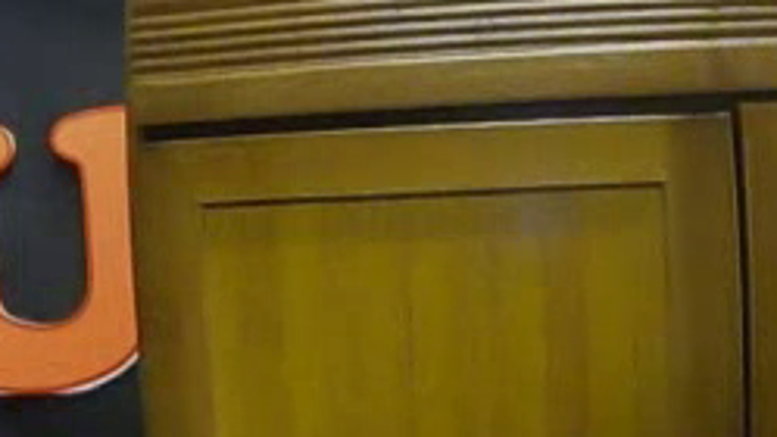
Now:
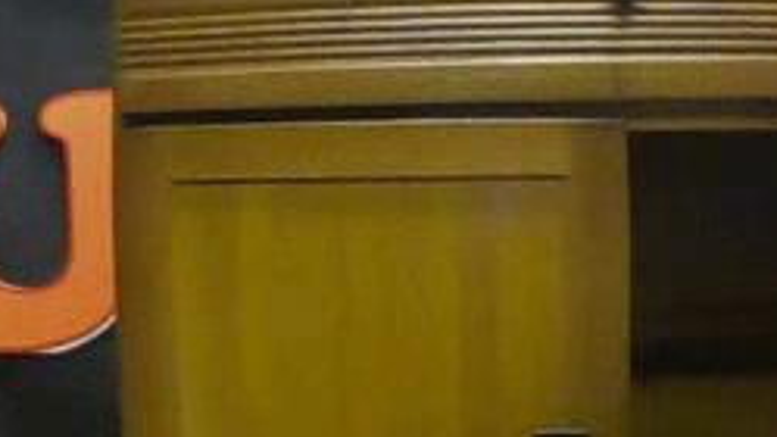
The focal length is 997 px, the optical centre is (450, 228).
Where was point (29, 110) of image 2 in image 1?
[39, 132]
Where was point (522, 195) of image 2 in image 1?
[611, 205]
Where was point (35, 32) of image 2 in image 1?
[43, 47]
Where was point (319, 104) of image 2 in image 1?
[371, 103]
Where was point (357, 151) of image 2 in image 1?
[418, 157]
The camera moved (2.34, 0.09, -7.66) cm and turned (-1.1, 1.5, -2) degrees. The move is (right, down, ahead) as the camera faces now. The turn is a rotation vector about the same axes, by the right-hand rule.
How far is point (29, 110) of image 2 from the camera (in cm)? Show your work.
Same point in image 1: (39, 132)
Lens distortion: too large to triangulate
Depth ~ 94.8 cm
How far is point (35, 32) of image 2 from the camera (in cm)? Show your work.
Same point in image 1: (43, 47)
Lens distortion: too large to triangulate
Depth ~ 94.8 cm
